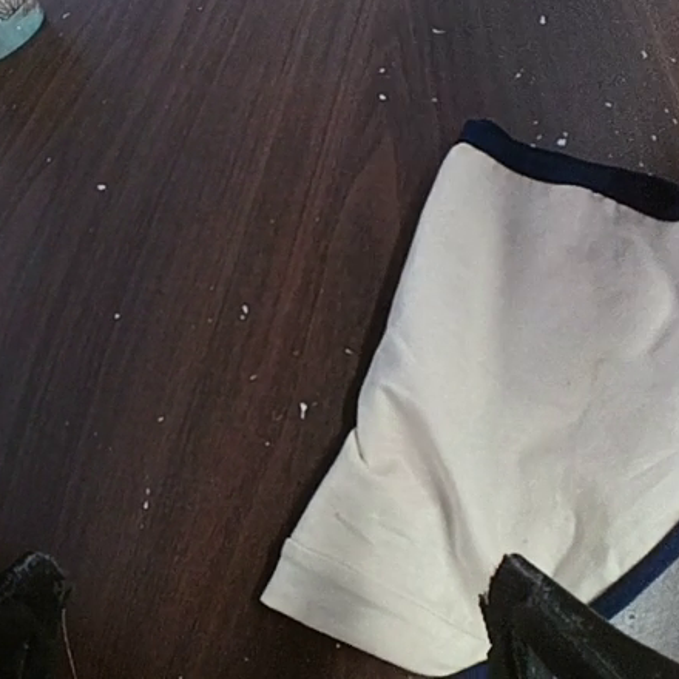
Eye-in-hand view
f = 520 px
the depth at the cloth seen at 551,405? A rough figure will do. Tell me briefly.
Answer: Estimated at 7in.
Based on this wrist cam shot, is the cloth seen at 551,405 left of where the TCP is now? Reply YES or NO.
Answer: NO
